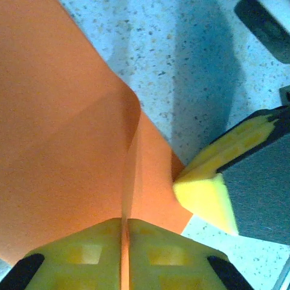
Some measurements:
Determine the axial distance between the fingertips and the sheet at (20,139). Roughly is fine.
2 cm

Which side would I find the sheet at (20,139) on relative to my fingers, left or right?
Left

